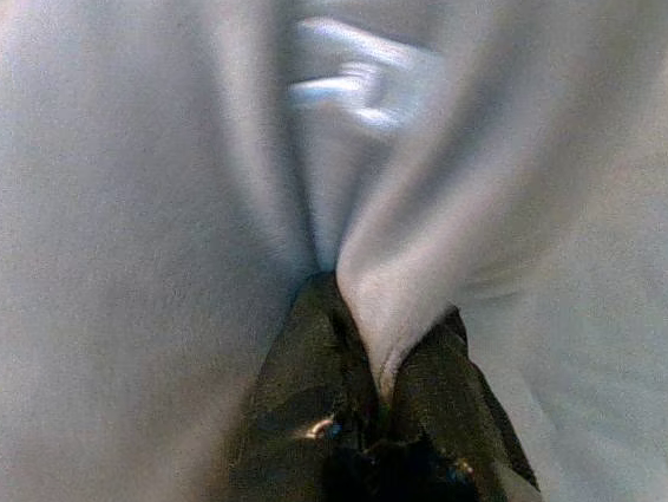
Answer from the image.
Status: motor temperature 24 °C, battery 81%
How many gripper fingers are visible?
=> Two
What is the direct line distance between the point at pixel column 394, row 261 and the spot at pixel column 302, row 294? I need it in mm.
=> Best guess: 16 millimeters.
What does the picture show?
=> A close-up of pale, greyish fabric with folds running up from two dark gripper fingers, and a shiny patch near the top.
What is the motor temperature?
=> The motor temperature is 24 °C.
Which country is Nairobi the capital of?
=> Nairobi is the capital of Kenya.
Find the distance between the spot at pixel column 257, row 189 and the camera. I need it in mm.
=> I'd say 85 millimeters.
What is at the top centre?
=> A blurry, shiny, silvery patch
Camera-to-point at pixel column 394, row 261 range? I need it in mm.
=> 70 millimeters.
